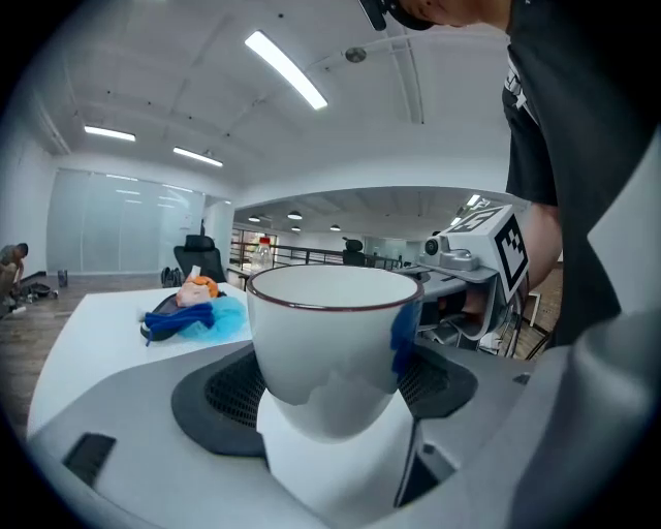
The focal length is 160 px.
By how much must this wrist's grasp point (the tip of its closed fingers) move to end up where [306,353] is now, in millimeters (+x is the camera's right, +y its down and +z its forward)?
(-17, -22, -61)

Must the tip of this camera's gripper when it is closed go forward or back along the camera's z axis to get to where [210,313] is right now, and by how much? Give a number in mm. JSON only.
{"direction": "forward", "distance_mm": 180}

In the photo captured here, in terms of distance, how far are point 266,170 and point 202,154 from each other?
5.421 ft

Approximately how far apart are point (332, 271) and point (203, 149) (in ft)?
18.729

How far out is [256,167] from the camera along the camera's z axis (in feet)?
12.757

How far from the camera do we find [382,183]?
231.4 centimetres

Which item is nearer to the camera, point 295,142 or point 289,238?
point 295,142

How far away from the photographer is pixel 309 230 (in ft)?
18.174

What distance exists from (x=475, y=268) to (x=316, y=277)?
13.5cm

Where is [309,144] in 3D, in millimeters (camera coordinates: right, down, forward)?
(-501, -2631, 2951)

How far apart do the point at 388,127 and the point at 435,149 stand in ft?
2.996

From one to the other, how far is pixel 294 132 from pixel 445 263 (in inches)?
163.98

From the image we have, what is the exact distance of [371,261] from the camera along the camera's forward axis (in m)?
2.480

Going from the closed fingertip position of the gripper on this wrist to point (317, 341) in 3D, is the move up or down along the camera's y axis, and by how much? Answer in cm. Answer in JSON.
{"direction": "up", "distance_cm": 2.8}

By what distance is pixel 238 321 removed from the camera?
0.330 m

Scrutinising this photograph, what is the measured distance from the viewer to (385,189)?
2376mm

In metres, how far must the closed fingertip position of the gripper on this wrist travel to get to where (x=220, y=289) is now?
0.660

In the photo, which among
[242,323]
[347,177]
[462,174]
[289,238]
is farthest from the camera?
[289,238]

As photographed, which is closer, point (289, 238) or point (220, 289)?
point (220, 289)

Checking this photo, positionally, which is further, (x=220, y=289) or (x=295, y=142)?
(x=295, y=142)

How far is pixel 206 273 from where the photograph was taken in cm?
128.2

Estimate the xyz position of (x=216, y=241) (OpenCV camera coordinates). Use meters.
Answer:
(-3.583, -0.664, 4.171)

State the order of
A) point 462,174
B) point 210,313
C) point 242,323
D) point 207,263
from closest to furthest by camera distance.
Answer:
point 210,313
point 242,323
point 207,263
point 462,174

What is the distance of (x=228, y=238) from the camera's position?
14.307 ft

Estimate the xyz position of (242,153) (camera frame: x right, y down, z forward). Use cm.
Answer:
(-256.0, -312.3, 355.0)

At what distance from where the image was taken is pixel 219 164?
2.872 meters

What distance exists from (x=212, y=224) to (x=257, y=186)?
1889mm
